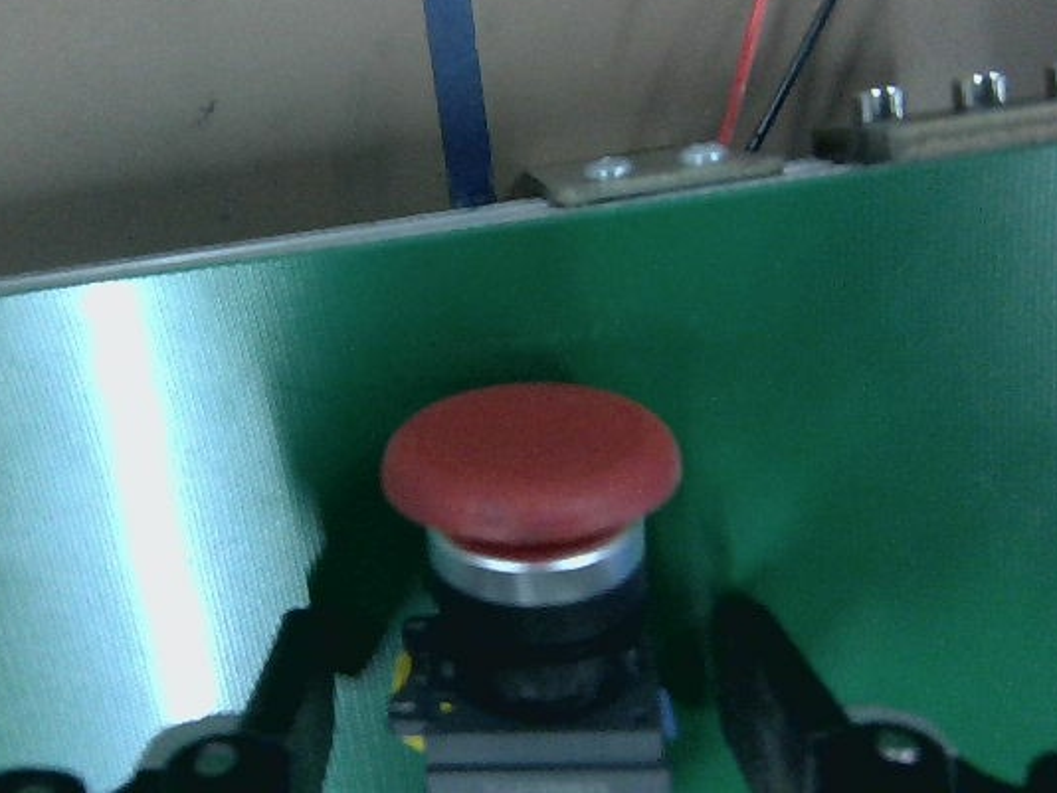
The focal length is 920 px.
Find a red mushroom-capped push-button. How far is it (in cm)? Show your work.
Pixel: (523, 471)
Endpoints: (383, 472), (677, 472)
Span in pixels = 677 − 383 = 294 px
Actual span ≈ 3.9 cm
Distance = focal length × actual span / span in pixels = 920 × 3.9 / 294 = 12.2 cm
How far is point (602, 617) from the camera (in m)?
0.12
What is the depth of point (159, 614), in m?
0.15
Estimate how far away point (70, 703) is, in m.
0.16
